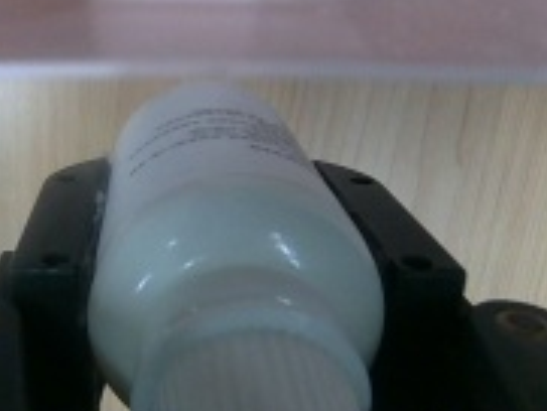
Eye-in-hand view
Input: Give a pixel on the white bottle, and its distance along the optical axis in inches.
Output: x=228, y=279, 2.7 inches
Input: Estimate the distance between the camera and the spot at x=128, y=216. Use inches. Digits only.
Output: 3.0
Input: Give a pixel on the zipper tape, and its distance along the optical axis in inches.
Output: Not visible.
